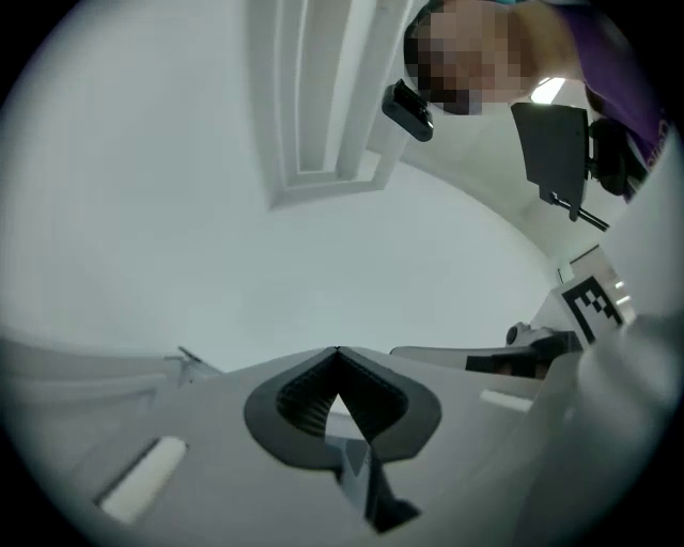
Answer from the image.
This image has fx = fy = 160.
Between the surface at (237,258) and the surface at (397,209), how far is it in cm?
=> 80.8 centimeters
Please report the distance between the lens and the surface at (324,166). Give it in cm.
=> 89.2 centimeters
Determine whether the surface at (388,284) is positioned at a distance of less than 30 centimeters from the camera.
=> no
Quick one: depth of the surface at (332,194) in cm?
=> 81.1 centimeters
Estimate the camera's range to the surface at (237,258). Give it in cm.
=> 55.1 centimeters
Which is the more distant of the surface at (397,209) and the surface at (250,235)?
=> the surface at (397,209)
